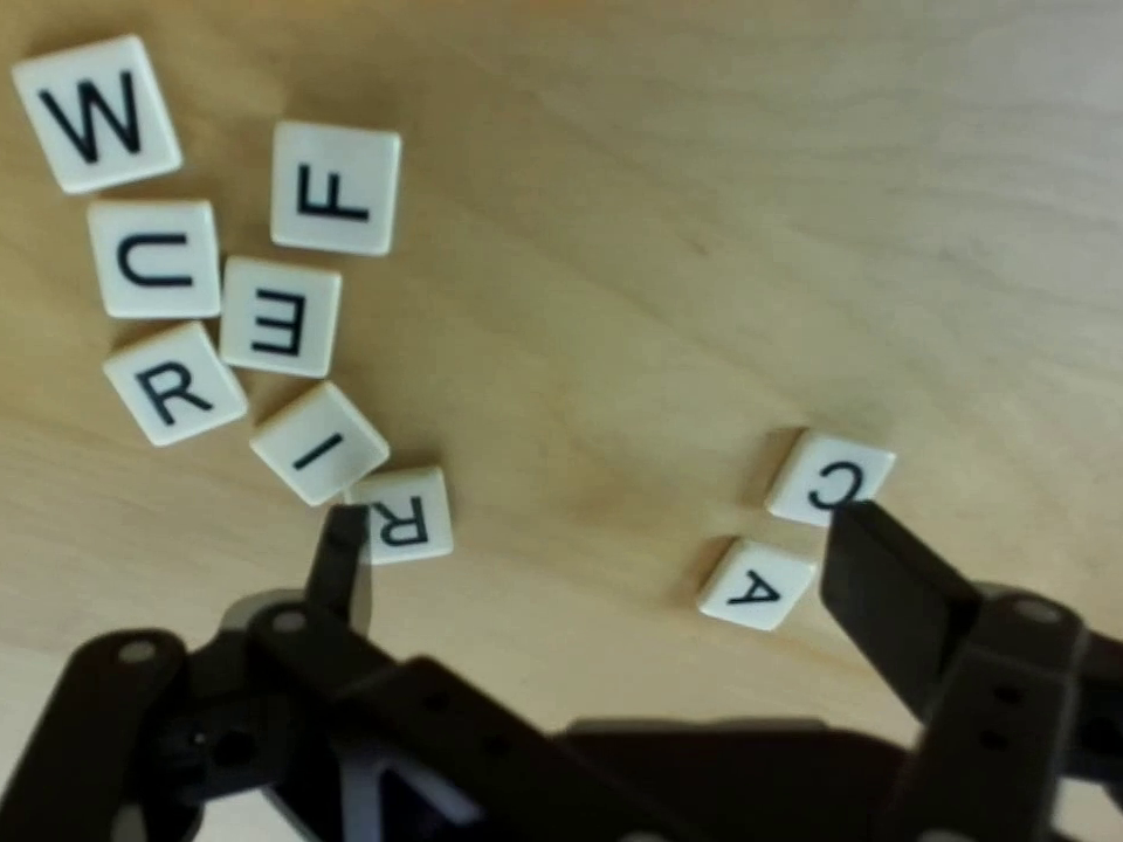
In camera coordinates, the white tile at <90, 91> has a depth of 122mm.
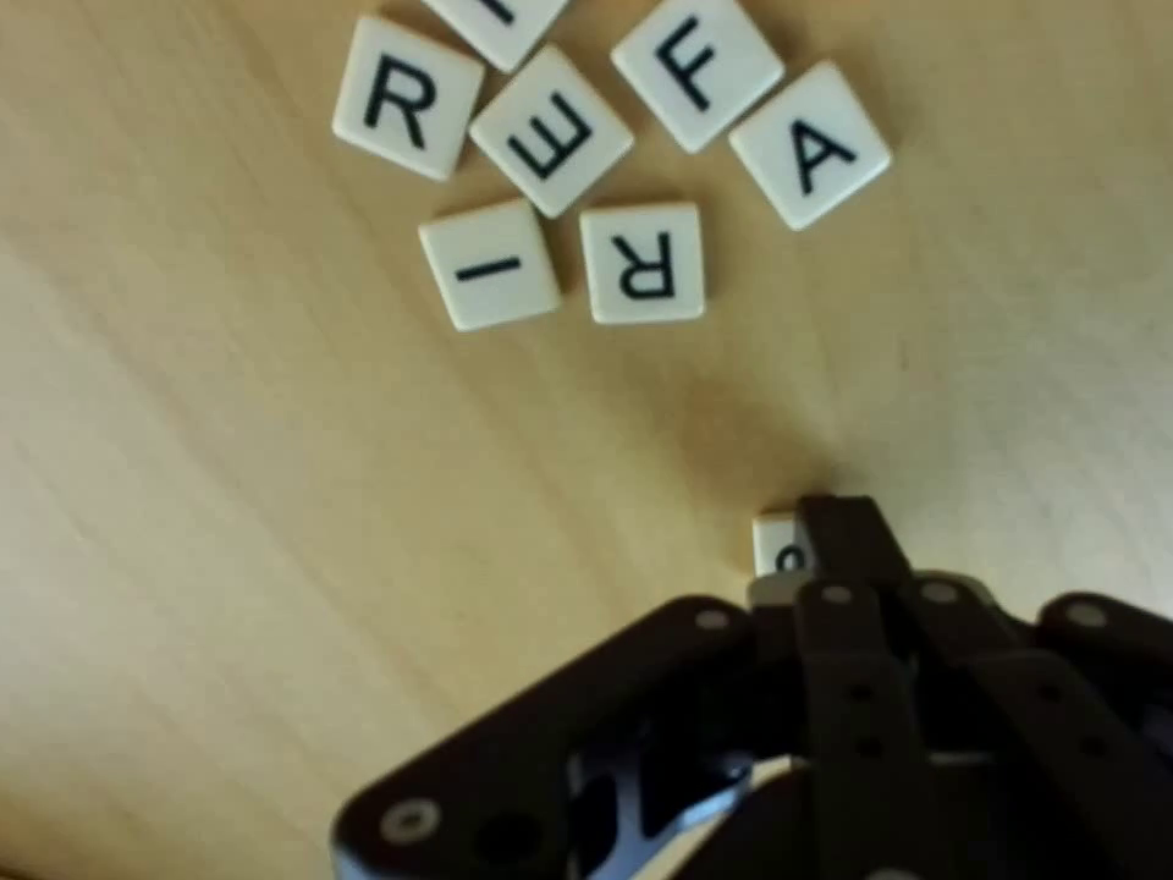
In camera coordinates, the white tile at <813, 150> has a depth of 137mm.
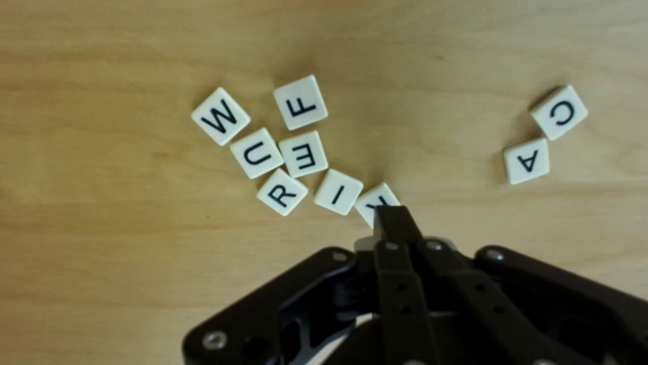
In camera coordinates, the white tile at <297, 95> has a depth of 156mm.
